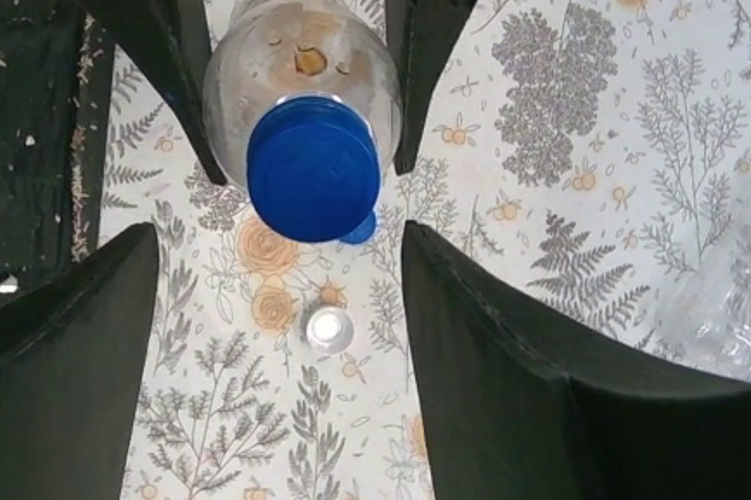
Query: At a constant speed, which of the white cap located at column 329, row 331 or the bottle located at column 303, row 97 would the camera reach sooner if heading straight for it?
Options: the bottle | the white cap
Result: the bottle
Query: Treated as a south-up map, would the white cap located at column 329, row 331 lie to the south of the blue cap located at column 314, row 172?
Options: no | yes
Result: no
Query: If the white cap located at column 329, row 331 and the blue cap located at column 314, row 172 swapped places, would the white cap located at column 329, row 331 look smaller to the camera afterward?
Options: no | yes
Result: no
